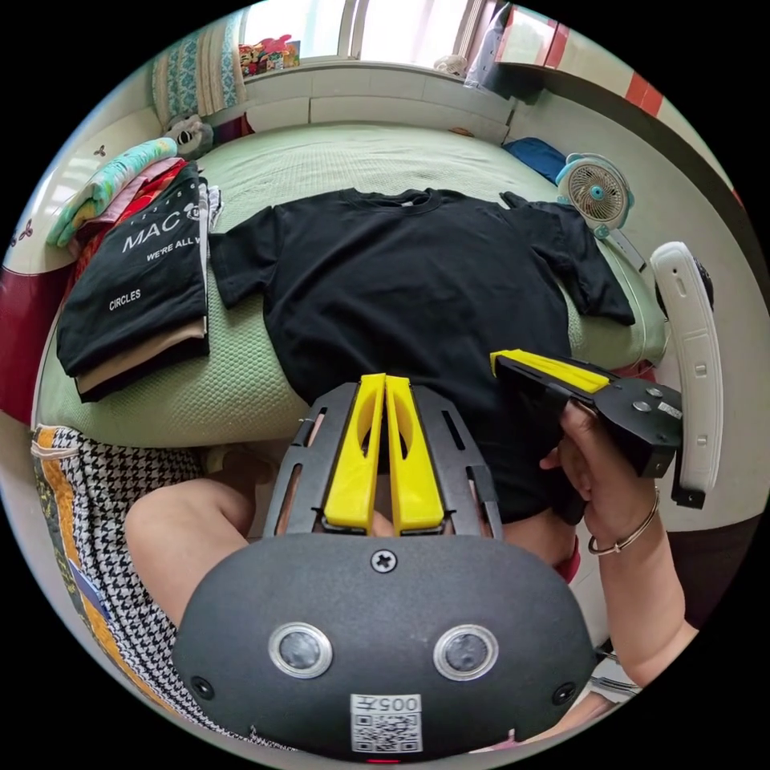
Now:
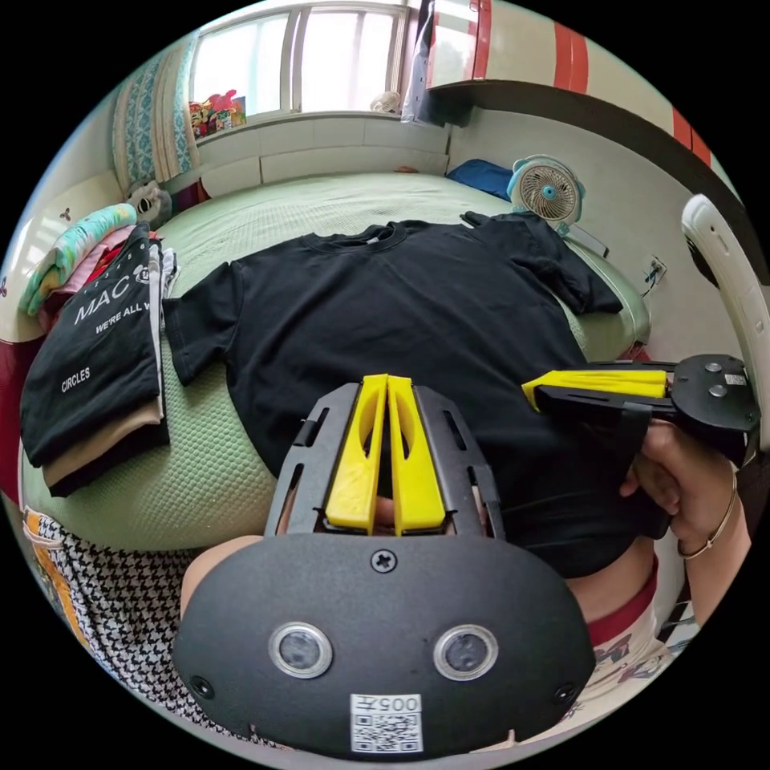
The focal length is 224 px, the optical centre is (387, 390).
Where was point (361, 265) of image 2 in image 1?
[391, 226]
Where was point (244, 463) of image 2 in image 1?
[270, 374]
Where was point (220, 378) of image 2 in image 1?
[258, 307]
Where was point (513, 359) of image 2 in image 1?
[496, 335]
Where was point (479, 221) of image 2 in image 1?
[515, 204]
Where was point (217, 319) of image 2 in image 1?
[260, 257]
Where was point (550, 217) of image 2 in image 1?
[593, 217]
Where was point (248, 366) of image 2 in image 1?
[281, 300]
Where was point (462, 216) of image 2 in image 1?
[501, 195]
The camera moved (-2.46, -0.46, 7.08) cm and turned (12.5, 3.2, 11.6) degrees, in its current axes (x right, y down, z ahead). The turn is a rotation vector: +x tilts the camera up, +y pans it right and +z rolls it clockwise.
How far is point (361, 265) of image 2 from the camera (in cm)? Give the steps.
In image 1: (391, 226)
Lens distortion: too large to triangulate
Depth: about 35.5 cm
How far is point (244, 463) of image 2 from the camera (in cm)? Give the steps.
In image 1: (270, 374)
Lens distortion: too large to triangulate
Depth: about 20.3 cm
